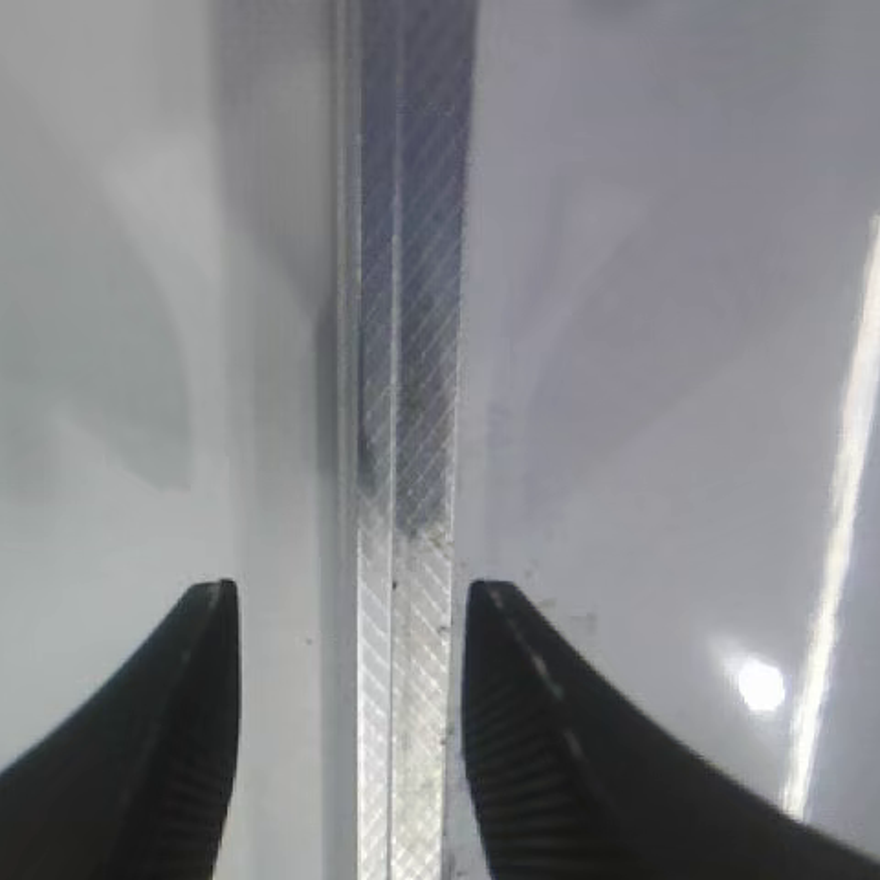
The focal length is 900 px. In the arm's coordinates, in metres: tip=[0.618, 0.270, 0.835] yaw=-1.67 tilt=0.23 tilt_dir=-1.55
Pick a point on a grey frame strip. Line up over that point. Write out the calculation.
Grey frame strip: at (402, 367)
Where the gripper would land: (300, 529)
Error right in the picture ~ 0.016 m
Error up in the picture ~ 0.031 m
Picture right, in the arm's axes = (cos(yaw), sin(yaw)) = (cos(-1.67), sin(-1.67)) = (-0.099, -0.995)
Picture up, in the arm's axes = (-sin(yaw), cos(yaw)) = (0.995, -0.099)
Move = error right * picture right + error up * picture up = 0.016 * (-0.099, -0.995) + 0.031 * (0.995, -0.099) = (0.029, -0.019) m
Goal = tip + move = (0.618, 0.270) + (0.029, -0.019) = (0.647, 0.251) m
Distance to move = sqrt(0.029**2 + (-0.019)**2) = 0.035 m
Lined up before the move (within 0.02 m)? 0.035 >= 0.02, so no
